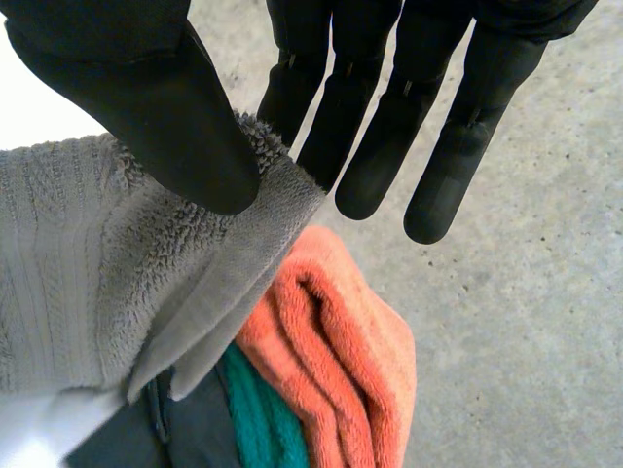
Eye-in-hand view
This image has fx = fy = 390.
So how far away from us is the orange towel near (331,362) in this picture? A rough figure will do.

The camera is 23 cm from the orange towel near (331,362).

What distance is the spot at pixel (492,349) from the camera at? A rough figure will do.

The spot at pixel (492,349) sits about 68 cm away.

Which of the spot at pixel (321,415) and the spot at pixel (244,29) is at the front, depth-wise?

the spot at pixel (321,415)

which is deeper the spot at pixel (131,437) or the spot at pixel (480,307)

The spot at pixel (480,307), it's more distant.

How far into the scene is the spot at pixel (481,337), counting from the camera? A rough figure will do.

I'd say 68 cm.

